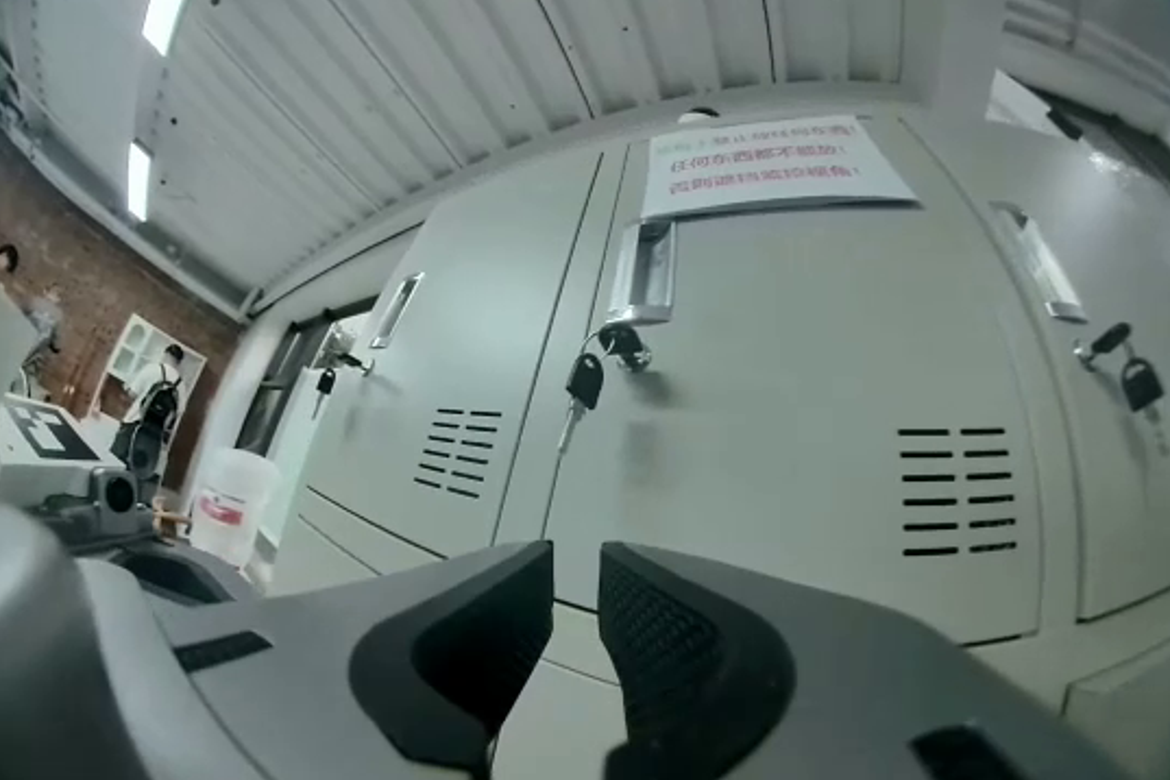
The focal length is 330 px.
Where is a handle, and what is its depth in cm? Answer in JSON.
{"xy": [643, 286], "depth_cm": 21.2}
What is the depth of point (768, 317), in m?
0.167
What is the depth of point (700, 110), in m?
0.351
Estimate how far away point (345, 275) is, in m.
2.075
